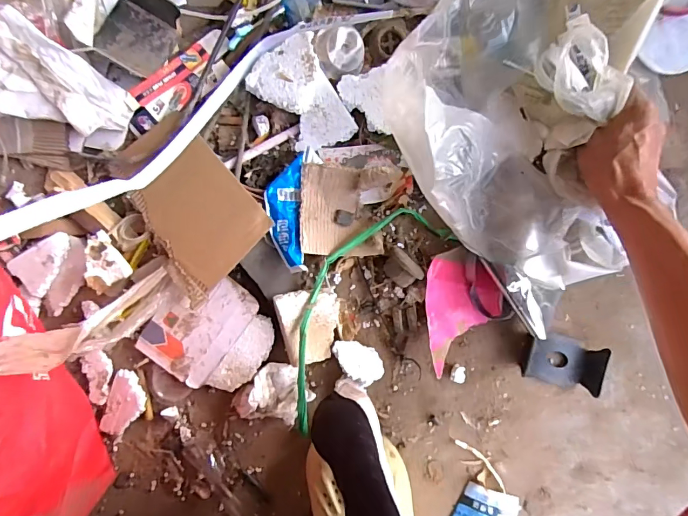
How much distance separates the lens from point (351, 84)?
1.430 feet

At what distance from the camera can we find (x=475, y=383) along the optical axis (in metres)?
0.48

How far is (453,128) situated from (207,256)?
255 mm

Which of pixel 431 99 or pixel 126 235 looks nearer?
pixel 431 99

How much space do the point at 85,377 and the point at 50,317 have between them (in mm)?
70

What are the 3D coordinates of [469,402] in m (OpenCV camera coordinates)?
(0.138, 0.159, 0.476)

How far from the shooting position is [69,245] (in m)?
0.43

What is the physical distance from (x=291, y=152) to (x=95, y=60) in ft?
0.69

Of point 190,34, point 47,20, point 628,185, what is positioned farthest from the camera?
point 190,34

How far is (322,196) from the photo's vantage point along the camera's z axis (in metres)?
0.44

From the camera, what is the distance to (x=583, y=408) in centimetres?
48.6

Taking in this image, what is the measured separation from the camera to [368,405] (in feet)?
1.21

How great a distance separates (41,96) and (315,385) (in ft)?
1.26

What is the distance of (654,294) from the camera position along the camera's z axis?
33.7 cm

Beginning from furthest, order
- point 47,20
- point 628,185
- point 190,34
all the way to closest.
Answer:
point 190,34 > point 47,20 > point 628,185

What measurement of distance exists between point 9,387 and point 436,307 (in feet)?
1.20

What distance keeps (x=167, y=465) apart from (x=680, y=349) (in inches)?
18.62

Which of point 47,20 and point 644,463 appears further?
point 644,463

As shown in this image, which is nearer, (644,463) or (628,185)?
(628,185)

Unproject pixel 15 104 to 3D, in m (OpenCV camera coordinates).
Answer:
(-0.304, -0.142, 0.399)

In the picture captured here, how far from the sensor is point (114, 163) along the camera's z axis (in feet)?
1.43

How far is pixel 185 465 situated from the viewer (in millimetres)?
451

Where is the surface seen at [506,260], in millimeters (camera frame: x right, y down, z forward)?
(165, 3, 437)
